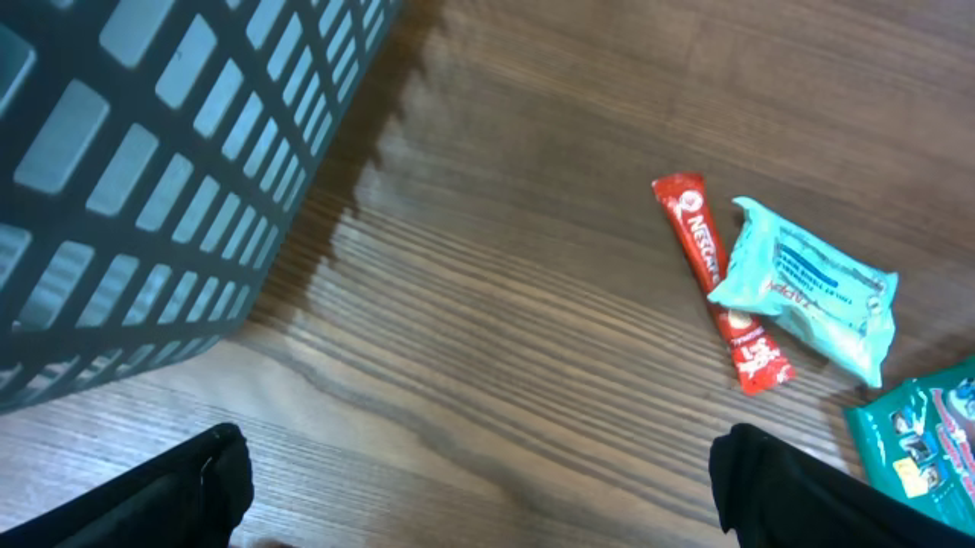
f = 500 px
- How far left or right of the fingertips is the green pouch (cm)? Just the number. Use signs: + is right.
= 27.0
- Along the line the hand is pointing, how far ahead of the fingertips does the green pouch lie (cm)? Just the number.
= 16.8
